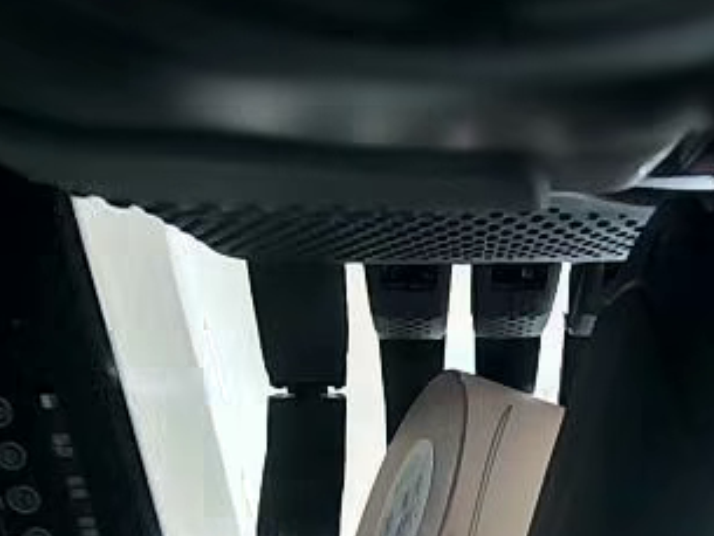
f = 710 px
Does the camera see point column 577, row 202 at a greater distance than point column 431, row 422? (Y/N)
N
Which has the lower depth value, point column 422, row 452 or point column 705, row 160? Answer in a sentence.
From the camera's viewpoint, the closer of point column 422, row 452 and point column 705, row 160 is point column 705, row 160.
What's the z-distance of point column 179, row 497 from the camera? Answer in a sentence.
The z-distance from the camera to point column 179, row 497 is 39.2 centimeters.
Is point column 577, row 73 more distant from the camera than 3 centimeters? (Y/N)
Y
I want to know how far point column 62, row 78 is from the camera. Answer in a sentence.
Seen from the camera, point column 62, row 78 lies at a depth of 6.0 centimeters.
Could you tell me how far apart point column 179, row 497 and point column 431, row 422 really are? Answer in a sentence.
Between point column 179, row 497 and point column 431, row 422, the distance is 30.1 centimeters.
